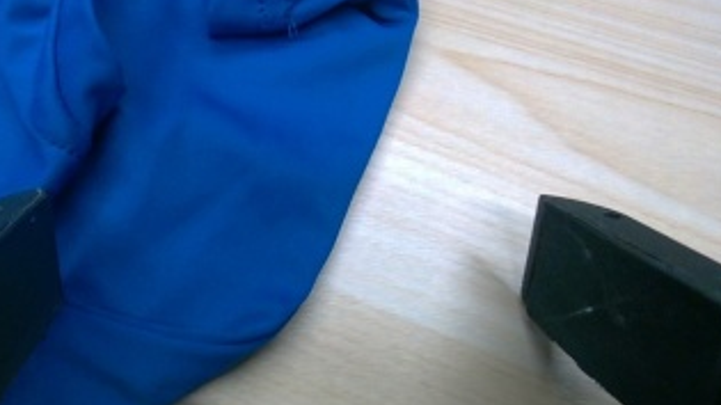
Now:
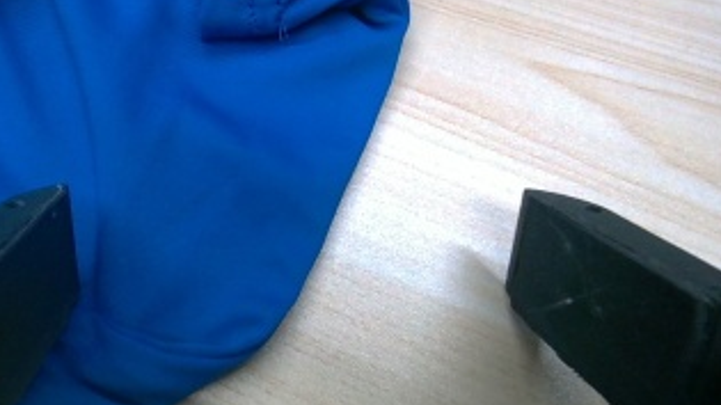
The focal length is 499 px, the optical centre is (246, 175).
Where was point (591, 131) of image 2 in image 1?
[498, 117]
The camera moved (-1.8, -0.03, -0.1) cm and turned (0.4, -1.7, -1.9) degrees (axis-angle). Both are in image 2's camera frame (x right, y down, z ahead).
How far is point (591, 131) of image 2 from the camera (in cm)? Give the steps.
In image 1: (498, 117)
Lens distortion: small
Corrected for the turn = (498, 117) rotated by (-0.4, 1.7, 1.9) degrees = (518, 128)
Disparity in x = 518 - 591 = -73 px
Pixels from centre = 518 - 246 = 272 px
Depth = (focal length · move right - pixels from centre · move ahead) / disparity = (499 · (-1.8) - 272 · (-0.1)) / (-73) = (-898.2 - (-27.2)) / (-73) = -871 / (-73) = 11.9 cm
